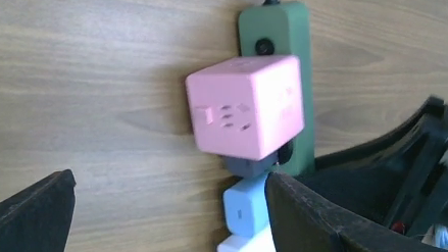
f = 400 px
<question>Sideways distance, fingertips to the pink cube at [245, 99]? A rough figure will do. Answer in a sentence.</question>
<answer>In the left-right direction, the pink cube at [245, 99] is displaced from the claw by 5 centimeters to the right.</answer>
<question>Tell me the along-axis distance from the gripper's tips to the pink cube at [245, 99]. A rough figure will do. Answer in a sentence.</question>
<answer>Counting only the direction the gripper points, the pink cube at [245, 99] is ahead of the jaw tips by 11 centimeters.</answer>
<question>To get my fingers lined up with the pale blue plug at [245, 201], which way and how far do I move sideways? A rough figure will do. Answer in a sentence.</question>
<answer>The TCP must translate sideways to align with the pale blue plug at [245, 201], by 5 centimeters to the right.</answer>
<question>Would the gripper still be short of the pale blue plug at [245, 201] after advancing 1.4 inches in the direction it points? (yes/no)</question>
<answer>Yes</answer>
